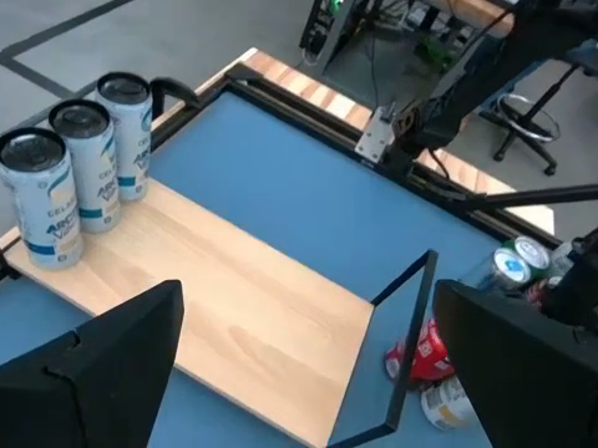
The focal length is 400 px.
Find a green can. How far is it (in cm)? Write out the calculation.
Position in the image: (523, 244)
Endpoints: (516, 238), (546, 271)
Span in the image = sqrt((546 - 516)^2 + (271 - 238)^2) = 45 px
True span ≈ 6.0 cm
Distance = focal length * true span / span in the image = 400 * 6.0 / 45 = 53.3 cm
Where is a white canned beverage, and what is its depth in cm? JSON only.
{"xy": [122, 87], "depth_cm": 42.3}
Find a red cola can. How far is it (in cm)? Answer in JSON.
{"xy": [432, 367], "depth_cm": 47.0}
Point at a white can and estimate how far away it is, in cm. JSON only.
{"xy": [449, 411], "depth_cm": 48.0}
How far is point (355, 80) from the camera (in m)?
2.597
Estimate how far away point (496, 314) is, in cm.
8.2
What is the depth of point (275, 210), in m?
0.666
